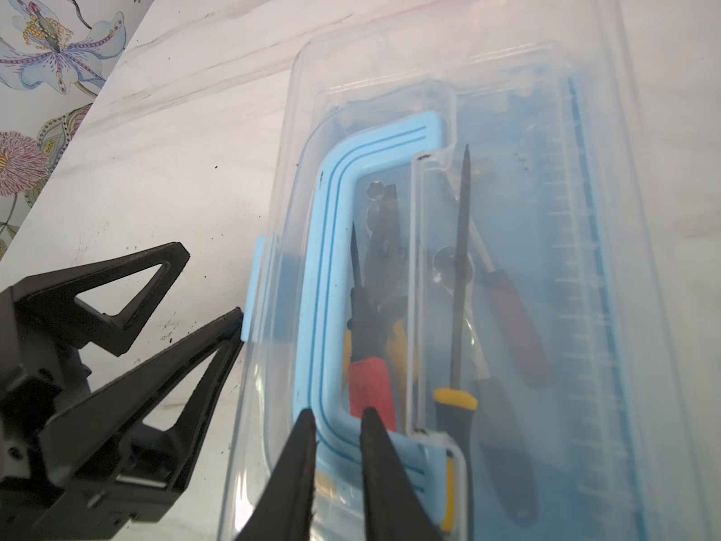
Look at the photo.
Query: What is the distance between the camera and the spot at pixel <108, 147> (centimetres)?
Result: About 39.2 cm.
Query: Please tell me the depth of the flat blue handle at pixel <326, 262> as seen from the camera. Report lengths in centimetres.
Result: Close to 11.6 cm.
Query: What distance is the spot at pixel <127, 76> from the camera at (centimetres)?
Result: The spot at pixel <127, 76> sits about 42.4 cm away.
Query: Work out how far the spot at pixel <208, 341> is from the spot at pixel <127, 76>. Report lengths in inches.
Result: Roughly 20.3 in.
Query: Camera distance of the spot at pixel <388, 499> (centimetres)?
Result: Looks like 6.4 cm.
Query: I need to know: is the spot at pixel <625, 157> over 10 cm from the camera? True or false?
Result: true
